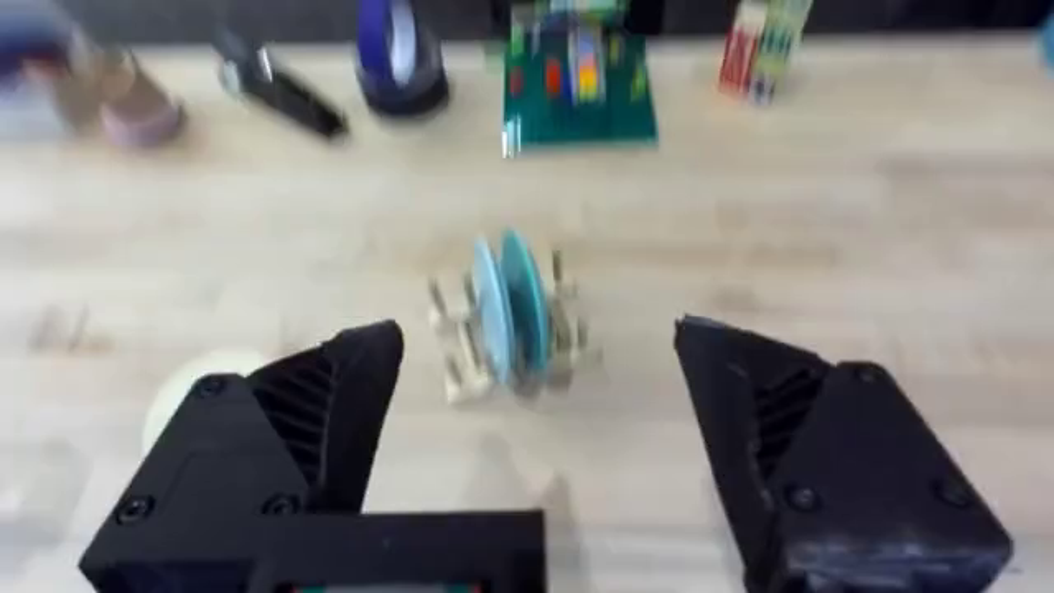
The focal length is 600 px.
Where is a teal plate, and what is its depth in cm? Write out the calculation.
Location: (521, 274)
Edge pixels: (512, 231), (541, 370)
Span in pixels = √((541 - 512)² + (370 - 231)²) = 142 px
Real span ≈ 10.1 cm
Depth = focal length · real span / span in pixels = 600 · 10.1 / 142 = 42.7 cm
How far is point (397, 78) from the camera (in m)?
0.61
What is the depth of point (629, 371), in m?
0.49
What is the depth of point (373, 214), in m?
0.59
